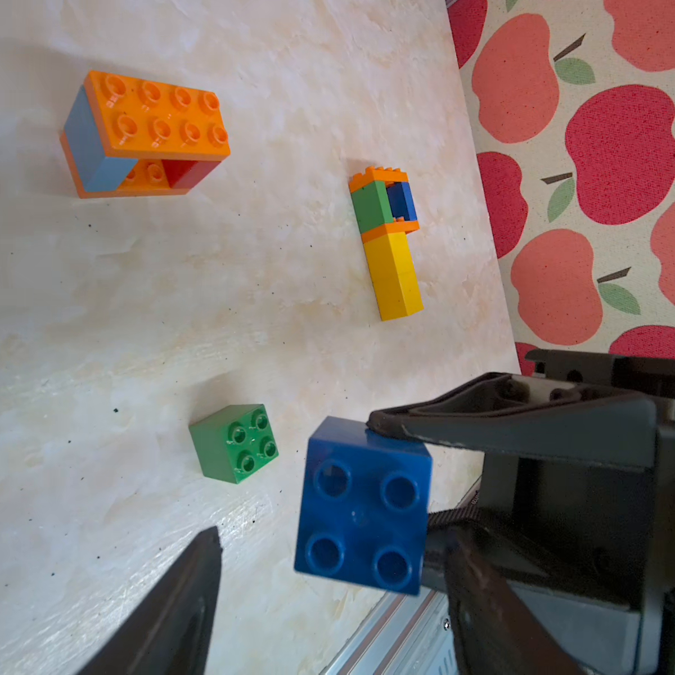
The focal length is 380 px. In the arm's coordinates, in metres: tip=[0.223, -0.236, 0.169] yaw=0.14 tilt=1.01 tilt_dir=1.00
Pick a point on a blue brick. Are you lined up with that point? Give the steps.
Blue brick: pixel (364, 508)
Where the gripper would land if it went straight down: (332, 544)
Error right in the image ≈ 0.001 m
Error up in the image ≈ 0.009 m
Image right, in the arm's axes = (cos(yaw), sin(yaw)) = (cos(0.14), sin(0.14)) = (0.990, 0.140)
Image up, in the arm's axes = (-sin(yaw), cos(yaw)) = (-0.140, 0.990)
Move = error right × image right + error up × image up = 0.001 × (0.990, 0.140) + 0.009 × (-0.140, 0.990) = (0.000, 0.009) m
New position = tip + move = (0.223, -0.236) + (0.000, 0.009) = (0.223, -0.227) m
Distance to move = √(0.000² + 0.009²) = 0.009 m
Lined up (within 0.02 m)? 0.009 < 0.02, so yes
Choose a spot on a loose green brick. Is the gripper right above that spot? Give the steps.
Loose green brick: pixel (235, 442)
Where the gripper would land if it went straight down: (332, 544)
Error right in the image ≈ 0.043 m, ignoring height (the point only appears left of the landing spot because of the viewpoint)
Error up in the image ≈ 0.018 m
Image right, in the arm's axes = (cos(yaw), sin(yaw)) = (cos(0.14), sin(0.14)) = (0.990, 0.140)
Image up, in the arm's axes = (-sin(yaw), cos(yaw)) = (-0.140, 0.990)
Move = error right × image right + error up × image up = 0.043 × (0.990, 0.140) + 0.018 × (-0.140, 0.990) = (0.040, 0.024) m
New position = tip + move = (0.223, -0.236) + (0.040, 0.024) = (0.263, -0.212) m
Distance to move = √(0.040² + 0.024²) = 0.047 m
Lined up (within 0.02 m)? 0.047 ≥ 0.02, so no
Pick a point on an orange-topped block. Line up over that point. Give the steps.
Orange-topped block: pixel (144, 131)
Where the gripper would land if it went straight down: (332, 544)
Error right in the image ≈ -0.026 m
Error up in the image ≈ 0.154 m
Image right, in the arm's axes = (cos(yaw), sin(yaw)) = (cos(0.14), sin(0.14)) = (0.990, 0.140)
Image up, in the arm's axes = (-sin(yaw), cos(yaw)) = (-0.140, 0.990)
Move = error right × image right + error up × image up = -0.026 × (0.990, 0.140) + 0.154 × (-0.140, 0.990) = (-0.047, 0.149) m
New position = tip + move = (0.223, -0.236) + (-0.047, 0.149) = (0.176, -0.087) m
Distance to move = √((-0.047)² + 0.149²) = 0.156 m
Lined up already (within 0.02 m)? 0.156 ≥ 0.02, so no
